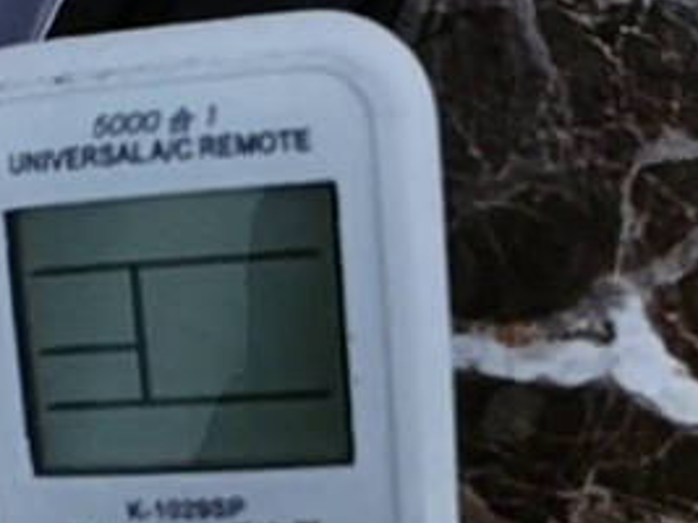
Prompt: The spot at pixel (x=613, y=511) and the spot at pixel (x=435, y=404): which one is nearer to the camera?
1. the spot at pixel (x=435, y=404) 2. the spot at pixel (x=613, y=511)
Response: 1. the spot at pixel (x=435, y=404)

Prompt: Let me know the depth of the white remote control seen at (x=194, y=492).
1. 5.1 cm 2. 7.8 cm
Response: 2. 7.8 cm

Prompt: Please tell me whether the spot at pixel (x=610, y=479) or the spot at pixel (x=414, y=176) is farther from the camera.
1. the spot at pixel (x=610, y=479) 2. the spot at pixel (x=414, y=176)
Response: 1. the spot at pixel (x=610, y=479)

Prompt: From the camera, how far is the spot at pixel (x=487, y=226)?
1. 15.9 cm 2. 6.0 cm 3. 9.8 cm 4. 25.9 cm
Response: 3. 9.8 cm

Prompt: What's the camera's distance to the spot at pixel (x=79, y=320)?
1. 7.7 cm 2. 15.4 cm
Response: 1. 7.7 cm

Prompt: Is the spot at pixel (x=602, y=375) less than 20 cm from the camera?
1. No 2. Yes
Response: 2. Yes

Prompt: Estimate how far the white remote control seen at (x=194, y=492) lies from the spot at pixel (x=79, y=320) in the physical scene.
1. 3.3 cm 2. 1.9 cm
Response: 2. 1.9 cm

